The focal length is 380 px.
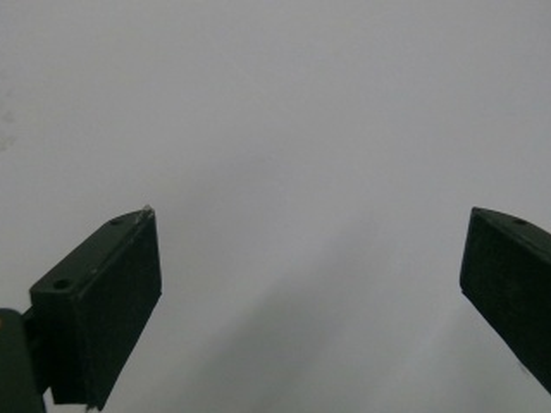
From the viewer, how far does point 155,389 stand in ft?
0.431

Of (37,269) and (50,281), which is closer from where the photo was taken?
(50,281)

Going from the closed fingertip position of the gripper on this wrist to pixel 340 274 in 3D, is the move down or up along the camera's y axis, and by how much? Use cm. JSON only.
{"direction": "down", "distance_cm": 2.0}

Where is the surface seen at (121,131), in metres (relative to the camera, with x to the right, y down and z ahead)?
(-0.086, -0.042, 0.207)

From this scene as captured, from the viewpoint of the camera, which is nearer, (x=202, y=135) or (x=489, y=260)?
(x=489, y=260)

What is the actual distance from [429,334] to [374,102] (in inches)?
4.96

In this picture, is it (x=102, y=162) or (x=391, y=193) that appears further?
(x=102, y=162)

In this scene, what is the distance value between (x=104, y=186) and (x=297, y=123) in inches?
4.12

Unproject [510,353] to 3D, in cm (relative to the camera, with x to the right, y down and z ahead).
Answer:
(8.3, 5.2, 13.1)

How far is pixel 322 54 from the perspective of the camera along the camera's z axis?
0.768ft

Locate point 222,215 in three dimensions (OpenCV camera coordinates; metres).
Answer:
(-0.024, 0.004, 0.171)

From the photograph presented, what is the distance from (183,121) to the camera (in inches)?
8.20

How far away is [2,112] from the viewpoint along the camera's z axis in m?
0.222

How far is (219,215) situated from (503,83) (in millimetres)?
174

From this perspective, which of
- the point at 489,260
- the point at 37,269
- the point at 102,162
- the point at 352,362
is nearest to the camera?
the point at 489,260

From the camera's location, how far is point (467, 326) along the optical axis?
13.8 cm

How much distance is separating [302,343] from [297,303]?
15mm

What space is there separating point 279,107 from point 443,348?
14.3 cm

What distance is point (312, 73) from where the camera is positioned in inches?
8.85

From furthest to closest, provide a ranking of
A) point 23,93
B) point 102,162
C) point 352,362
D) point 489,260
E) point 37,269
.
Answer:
1. point 23,93
2. point 102,162
3. point 37,269
4. point 352,362
5. point 489,260

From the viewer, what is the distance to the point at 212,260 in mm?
159

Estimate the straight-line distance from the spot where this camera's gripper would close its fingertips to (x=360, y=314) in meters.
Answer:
0.050

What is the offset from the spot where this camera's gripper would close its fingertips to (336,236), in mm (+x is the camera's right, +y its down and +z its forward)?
(18, 5, 48)

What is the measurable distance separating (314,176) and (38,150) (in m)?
0.151

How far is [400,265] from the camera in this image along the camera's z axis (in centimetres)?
15.2

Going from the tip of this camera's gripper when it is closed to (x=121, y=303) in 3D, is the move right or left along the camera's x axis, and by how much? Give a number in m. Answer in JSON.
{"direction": "left", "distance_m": 0.040}

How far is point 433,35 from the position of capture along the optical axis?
0.782ft
